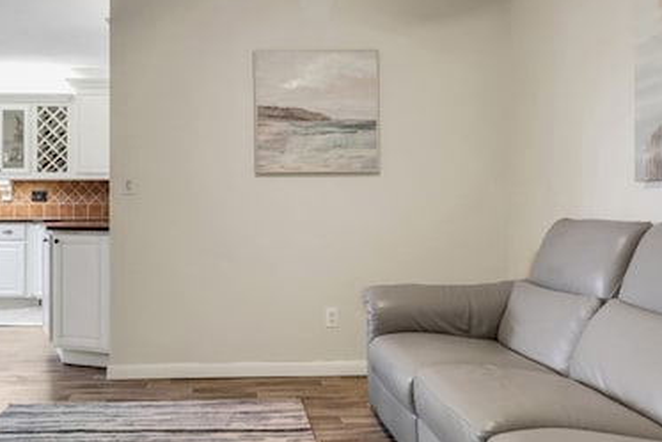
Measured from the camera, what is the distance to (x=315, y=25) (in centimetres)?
442

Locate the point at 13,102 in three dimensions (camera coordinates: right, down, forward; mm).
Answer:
(-3481, -1298, 7717)

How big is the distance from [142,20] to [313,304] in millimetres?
2034

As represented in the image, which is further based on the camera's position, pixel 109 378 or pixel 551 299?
pixel 109 378

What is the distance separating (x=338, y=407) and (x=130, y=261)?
159 centimetres

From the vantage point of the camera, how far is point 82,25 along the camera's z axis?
5.56 m

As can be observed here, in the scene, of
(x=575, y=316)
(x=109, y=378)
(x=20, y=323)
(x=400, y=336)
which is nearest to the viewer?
(x=575, y=316)

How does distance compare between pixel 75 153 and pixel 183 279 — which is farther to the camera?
pixel 75 153

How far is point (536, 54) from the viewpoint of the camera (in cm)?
407

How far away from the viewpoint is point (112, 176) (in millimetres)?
4288

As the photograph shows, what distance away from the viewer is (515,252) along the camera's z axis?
437cm

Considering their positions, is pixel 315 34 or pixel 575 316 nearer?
pixel 575 316

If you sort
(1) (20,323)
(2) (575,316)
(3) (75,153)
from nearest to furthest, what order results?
1. (2) (575,316)
2. (1) (20,323)
3. (3) (75,153)

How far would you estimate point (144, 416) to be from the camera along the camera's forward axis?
348 centimetres

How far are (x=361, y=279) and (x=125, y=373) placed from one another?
157 cm

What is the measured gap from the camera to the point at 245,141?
14.4 feet

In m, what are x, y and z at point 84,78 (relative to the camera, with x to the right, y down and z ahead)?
(-2.60, -1.49, 7.44)

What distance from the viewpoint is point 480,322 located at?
333 cm

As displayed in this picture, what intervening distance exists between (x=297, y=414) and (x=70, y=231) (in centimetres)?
214

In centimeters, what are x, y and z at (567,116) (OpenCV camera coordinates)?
(123, -54, 369)

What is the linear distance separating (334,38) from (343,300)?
1643 mm

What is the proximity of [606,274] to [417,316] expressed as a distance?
0.95 m

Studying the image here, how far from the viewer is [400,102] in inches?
175
